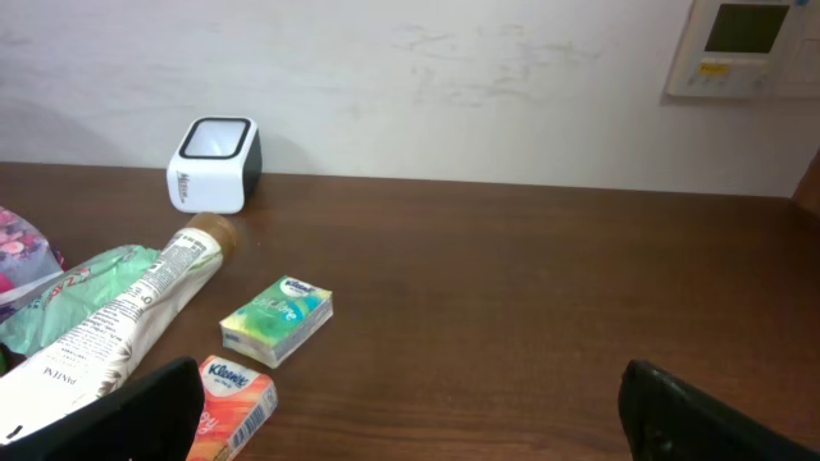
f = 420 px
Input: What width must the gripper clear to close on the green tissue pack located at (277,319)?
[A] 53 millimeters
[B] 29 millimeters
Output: A
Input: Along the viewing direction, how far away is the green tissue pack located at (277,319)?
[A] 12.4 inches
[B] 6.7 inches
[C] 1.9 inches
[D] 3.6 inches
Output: A
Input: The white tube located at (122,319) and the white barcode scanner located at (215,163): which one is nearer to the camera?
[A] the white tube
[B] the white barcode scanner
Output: A
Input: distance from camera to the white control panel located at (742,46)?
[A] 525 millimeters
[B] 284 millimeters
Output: A
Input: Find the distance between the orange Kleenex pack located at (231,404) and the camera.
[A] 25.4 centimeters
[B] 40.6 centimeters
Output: A
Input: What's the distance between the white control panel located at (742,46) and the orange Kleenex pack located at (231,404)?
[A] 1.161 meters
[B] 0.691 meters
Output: B
